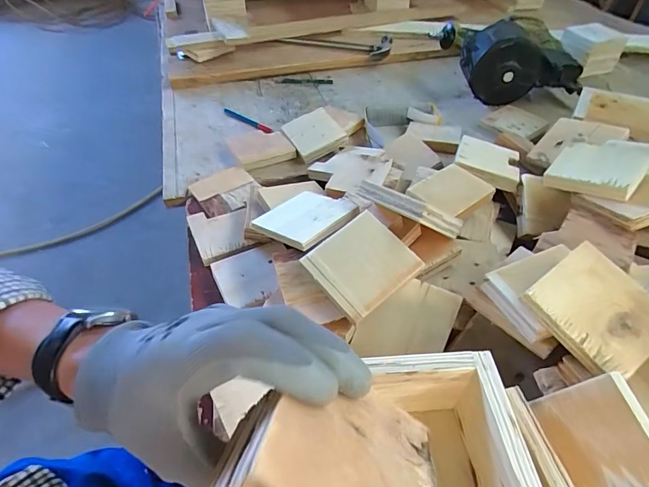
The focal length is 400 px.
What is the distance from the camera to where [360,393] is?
8.13 inches

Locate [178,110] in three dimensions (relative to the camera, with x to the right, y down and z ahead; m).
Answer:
(-0.265, -0.241, 0.732)

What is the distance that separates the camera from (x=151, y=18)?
217.0 cm

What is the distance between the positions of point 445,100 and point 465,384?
633mm

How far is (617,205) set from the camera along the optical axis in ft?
1.46

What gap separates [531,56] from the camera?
70.5cm

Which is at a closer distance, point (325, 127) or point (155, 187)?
point (325, 127)

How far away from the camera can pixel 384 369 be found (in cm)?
30.9

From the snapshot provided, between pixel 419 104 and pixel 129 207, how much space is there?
3.847 feet

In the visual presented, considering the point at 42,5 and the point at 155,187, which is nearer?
the point at 155,187

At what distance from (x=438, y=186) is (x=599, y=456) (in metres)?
0.32

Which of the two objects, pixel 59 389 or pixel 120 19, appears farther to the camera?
pixel 120 19

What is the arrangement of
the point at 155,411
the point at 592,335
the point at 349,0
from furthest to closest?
the point at 349,0
the point at 592,335
the point at 155,411

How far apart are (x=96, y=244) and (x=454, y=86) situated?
1.32 m

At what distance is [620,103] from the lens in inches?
25.09

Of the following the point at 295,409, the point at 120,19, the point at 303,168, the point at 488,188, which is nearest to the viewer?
the point at 295,409

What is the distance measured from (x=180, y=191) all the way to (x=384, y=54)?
561 mm

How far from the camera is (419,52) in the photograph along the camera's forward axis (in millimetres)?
918

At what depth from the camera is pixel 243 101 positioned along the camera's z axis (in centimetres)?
77.5

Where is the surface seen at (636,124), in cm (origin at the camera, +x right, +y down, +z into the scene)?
(49.7, -19.0, 63.6)

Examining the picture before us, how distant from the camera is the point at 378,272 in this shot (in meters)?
0.38

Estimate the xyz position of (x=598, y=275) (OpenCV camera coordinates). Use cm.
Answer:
(22.6, 2.6, 33.1)

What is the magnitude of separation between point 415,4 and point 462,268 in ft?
2.88
